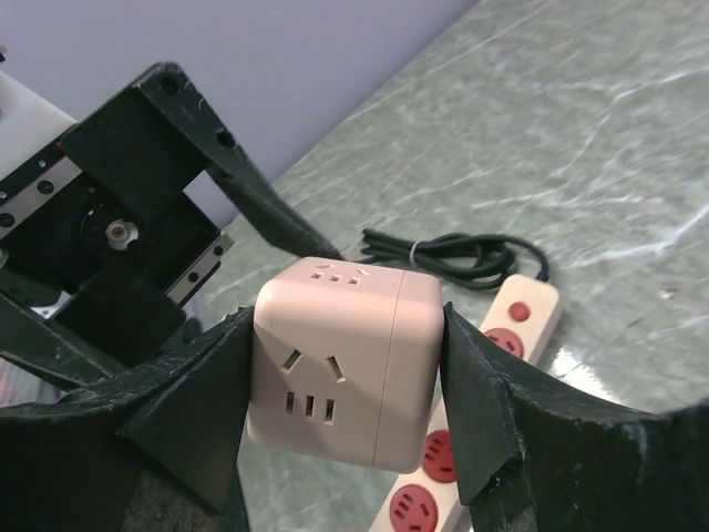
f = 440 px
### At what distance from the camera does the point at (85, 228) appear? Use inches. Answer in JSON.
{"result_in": 8.0}

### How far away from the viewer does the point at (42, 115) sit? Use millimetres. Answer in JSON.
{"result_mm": 185}

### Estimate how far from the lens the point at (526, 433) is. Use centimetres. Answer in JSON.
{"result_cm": 6.7}

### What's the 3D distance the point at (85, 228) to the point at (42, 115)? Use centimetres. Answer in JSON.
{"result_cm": 5.1}

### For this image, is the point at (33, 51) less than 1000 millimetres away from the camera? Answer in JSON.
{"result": true}

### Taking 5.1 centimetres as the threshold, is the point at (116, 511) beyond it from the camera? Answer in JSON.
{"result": true}

